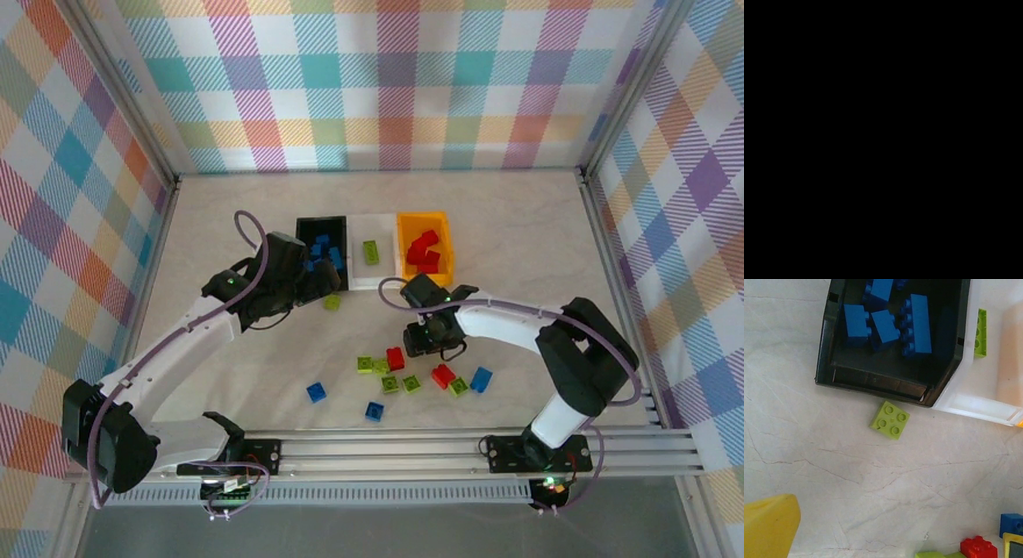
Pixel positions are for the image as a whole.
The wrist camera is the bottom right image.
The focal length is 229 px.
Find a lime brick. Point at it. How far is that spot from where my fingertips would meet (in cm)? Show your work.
Where the fingertips would meet: at (912, 505), depth ≈ 9.3 cm
Lime brick: at (890, 420), depth ≈ 24.1 cm
Ahead = object depth − fingertip depth = 24.1 − 9.3 = 14.8 cm
Right of the fingertips ≈ -2.3 cm
Down from the fingertips ≈ -3.4 cm
Distance = √(ahead² + right² + down²) = √(14.8² + (-2.3)² + (-3.4)²) = 15.4 cm
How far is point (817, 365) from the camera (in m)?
0.193
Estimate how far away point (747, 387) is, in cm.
21.0
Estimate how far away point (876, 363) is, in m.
0.255
